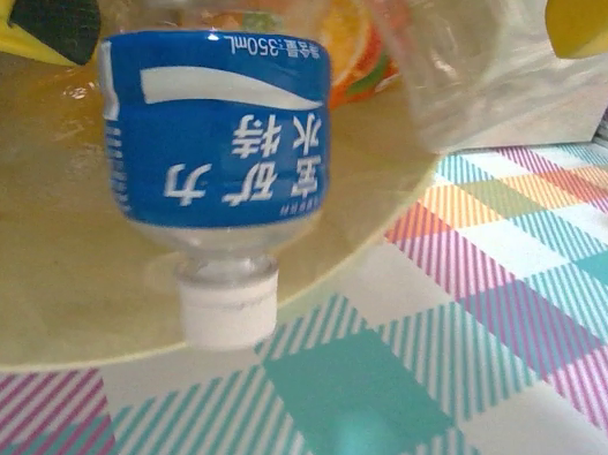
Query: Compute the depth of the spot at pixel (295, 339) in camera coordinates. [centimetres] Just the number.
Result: 31.0
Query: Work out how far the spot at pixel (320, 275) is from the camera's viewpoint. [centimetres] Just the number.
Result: 19.3
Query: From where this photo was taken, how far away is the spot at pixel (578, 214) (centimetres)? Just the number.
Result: 55.6
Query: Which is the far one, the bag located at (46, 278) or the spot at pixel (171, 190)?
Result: bag located at (46, 278)
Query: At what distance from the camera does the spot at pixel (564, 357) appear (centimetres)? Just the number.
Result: 33.0
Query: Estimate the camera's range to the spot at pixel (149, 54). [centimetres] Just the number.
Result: 11.6
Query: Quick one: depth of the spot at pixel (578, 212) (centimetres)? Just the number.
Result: 56.3
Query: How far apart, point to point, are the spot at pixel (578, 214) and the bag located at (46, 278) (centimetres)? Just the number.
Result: 58.5
